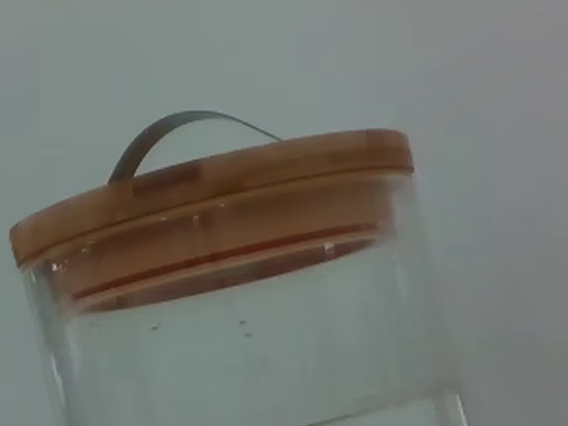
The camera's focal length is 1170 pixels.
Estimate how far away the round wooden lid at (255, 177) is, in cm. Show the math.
True span ~ 14.3 cm
Edges: (9, 236), (407, 141)
Apparent span = sqrt((407 - 9)**2 + (236 - 141)**2) = 409 px
Distance from the camera = focal length * true span / apparent span = 1170 * 14.3 / 409 = 40.9 cm
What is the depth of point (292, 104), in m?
0.625
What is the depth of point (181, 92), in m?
0.687
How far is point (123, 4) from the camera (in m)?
0.711
